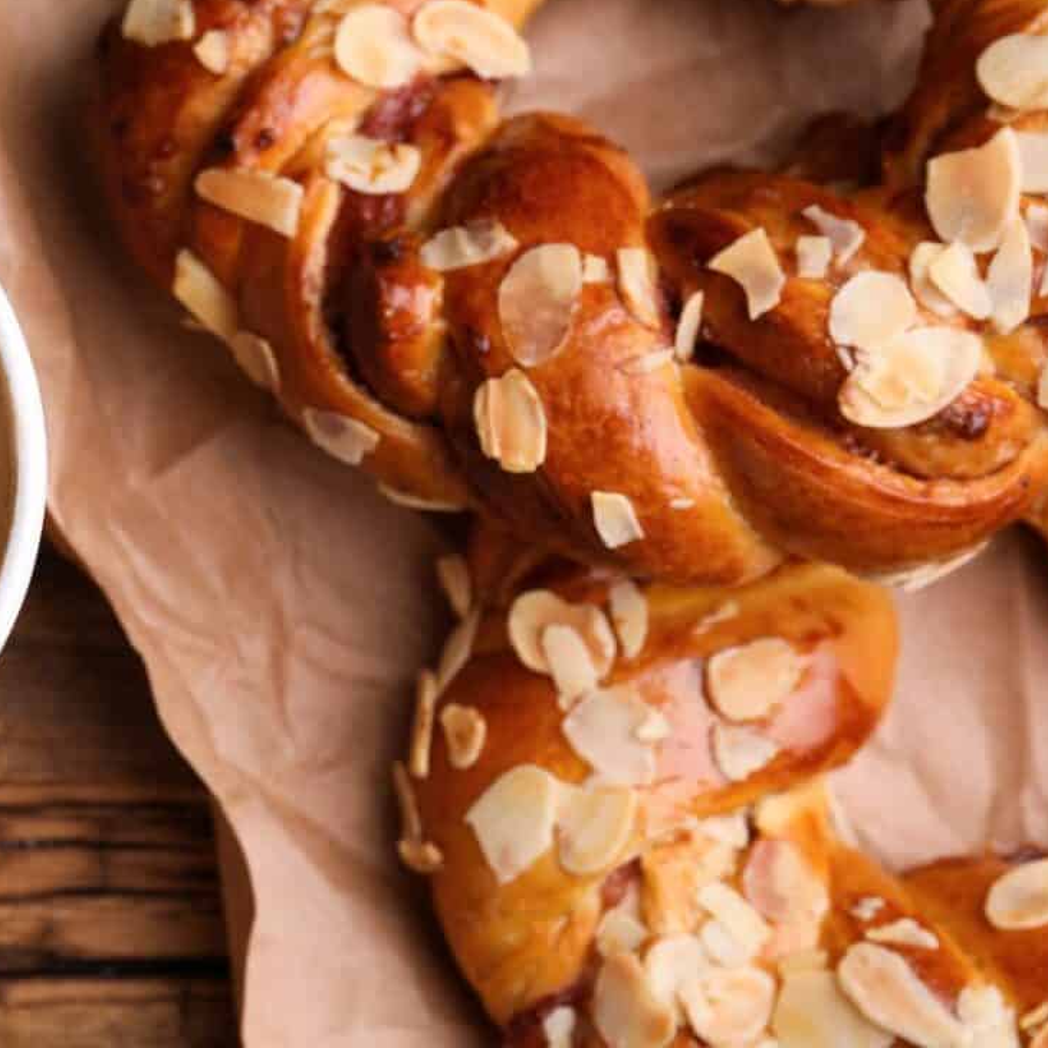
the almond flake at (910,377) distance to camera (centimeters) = 40.5
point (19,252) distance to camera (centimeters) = 45.3
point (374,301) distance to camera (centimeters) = 41.4
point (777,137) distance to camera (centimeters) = 47.5
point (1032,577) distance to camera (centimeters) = 47.2
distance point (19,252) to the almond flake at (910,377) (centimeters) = 12.7
